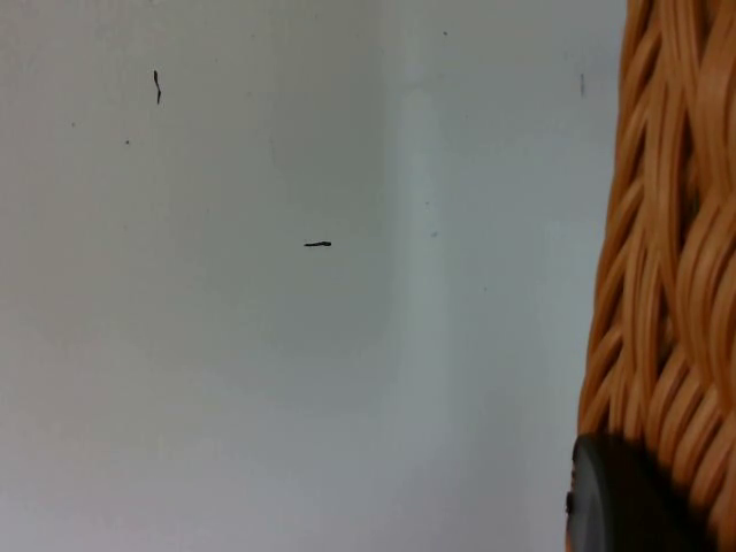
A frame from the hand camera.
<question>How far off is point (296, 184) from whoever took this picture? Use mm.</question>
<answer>347 mm</answer>
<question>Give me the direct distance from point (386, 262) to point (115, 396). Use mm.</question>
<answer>149 mm</answer>
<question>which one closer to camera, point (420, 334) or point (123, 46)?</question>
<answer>point (123, 46)</answer>
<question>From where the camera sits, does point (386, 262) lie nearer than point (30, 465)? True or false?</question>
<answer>false</answer>
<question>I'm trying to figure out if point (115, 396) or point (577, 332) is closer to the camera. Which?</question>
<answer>point (115, 396)</answer>
